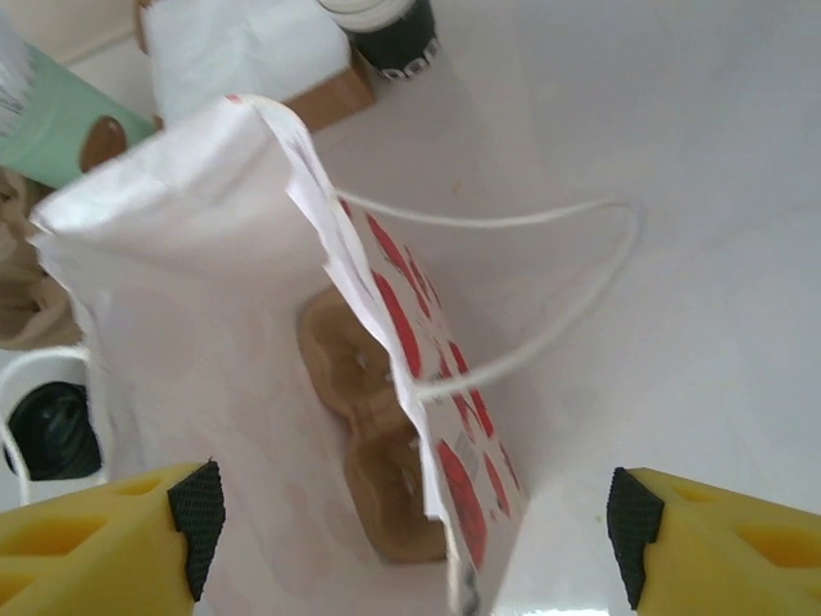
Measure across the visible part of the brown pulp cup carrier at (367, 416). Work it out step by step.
Physical size ~ 21.7 cm
Endpoints: (323, 292), (419, 562)
Size in pixels = sqrt((419 - 323)**2 + (562 - 292)**2) = 287 px
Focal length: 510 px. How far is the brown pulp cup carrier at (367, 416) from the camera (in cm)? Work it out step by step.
Distance = focal length * physical size / size in pixels = 510 * 21.7 / 287 = 38.6 cm
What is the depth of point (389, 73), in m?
0.448
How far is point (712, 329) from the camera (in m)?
0.355
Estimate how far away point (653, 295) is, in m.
0.372
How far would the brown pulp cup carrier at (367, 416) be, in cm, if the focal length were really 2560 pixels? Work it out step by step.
Distance = focal length * physical size / size in pixels = 2560 * 21.7 / 287 = 193.6 cm
